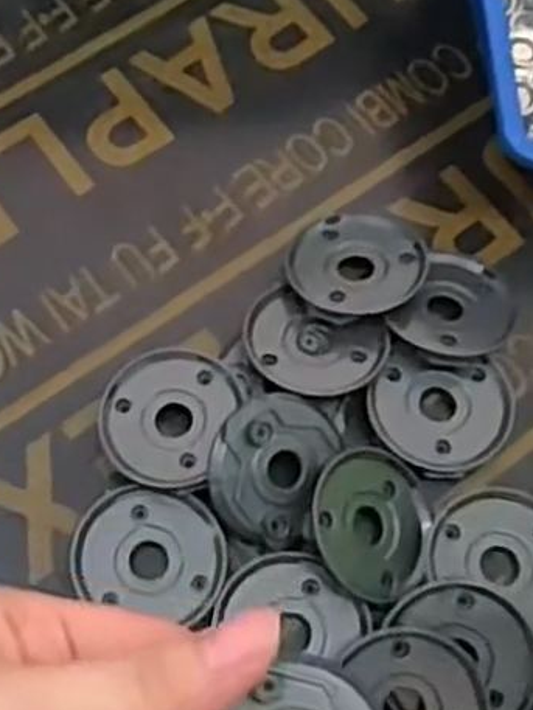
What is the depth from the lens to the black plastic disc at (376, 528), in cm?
29.6
